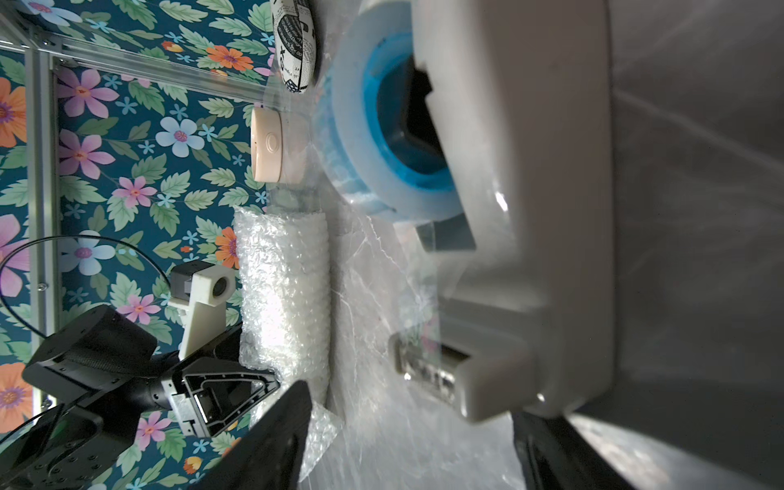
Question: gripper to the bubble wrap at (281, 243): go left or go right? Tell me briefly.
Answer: Left for the bubble wrap.

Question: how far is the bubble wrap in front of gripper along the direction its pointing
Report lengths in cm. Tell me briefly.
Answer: Around 13.1 cm to go.

